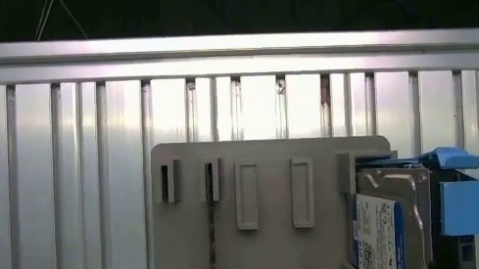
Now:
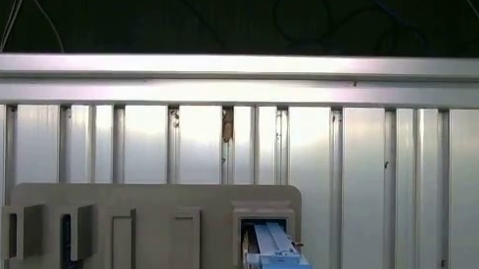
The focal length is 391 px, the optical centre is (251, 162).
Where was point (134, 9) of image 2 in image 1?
[159, 9]
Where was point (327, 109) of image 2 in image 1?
[406, 73]
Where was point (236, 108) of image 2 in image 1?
[332, 75]
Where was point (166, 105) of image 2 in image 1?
[274, 75]
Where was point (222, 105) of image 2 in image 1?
[320, 73]
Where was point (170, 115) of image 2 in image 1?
[276, 84]
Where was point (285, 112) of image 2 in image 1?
[370, 77]
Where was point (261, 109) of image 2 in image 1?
[351, 75]
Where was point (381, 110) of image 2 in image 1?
[449, 72]
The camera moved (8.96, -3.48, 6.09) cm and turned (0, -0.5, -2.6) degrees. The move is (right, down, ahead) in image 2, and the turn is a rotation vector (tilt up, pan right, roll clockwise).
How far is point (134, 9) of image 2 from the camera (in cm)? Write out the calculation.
Same point in image 1: (159, 9)
Lens distortion: small
Without the rotation = (159, 9) rotated by (0, 0.5, 2.6) degrees = (170, 5)
Shift in x = 170 - 134 = 36 px
Pixels from centre = 170 - 251 = -81 px
Depth = (focal length × move right - pixels from centre × move ahead) / shift = (391 × 8.96 - (-81) × 6.09) / 36 = (3503.36 - (-493.29)) / 36 = 3996.65 / 36 = 111.0 cm
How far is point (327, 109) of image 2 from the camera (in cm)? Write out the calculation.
Same point in image 1: (406, 73)
Lens distortion: small
Without the rotation = (406, 73) rotated by (0, 0.5, 2.6) degrees = (414, 80)
Shift in x = 414 - 327 = 87 px
Pixels from centre = 414 - 251 = 163 px
Depth = (focal length × move right - pixels from centre × move ahead) / shift = (391 × 8.96 - 163 × 6.09) / 87 = (3503.36 - 992.67) / 87 = 2510.69 / 87 = 28.9 cm
